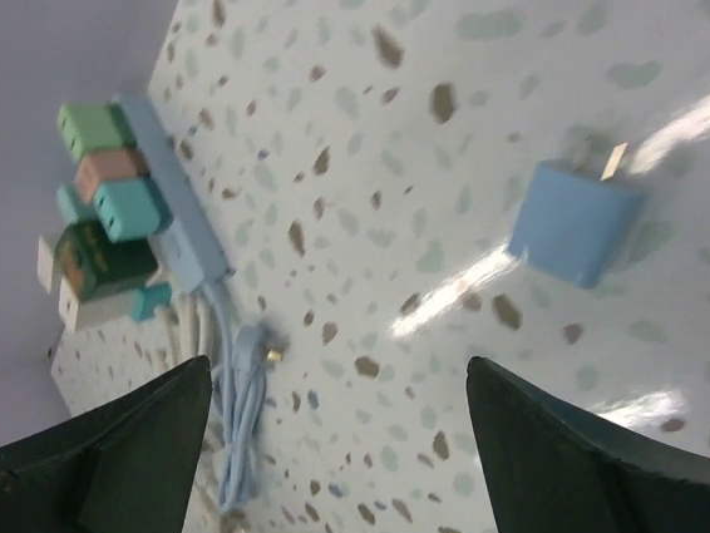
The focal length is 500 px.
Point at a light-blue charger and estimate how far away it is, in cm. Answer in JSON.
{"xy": [576, 218], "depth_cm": 19.6}
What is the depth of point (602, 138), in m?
0.206
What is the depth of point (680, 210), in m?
0.195
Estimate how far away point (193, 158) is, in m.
0.401
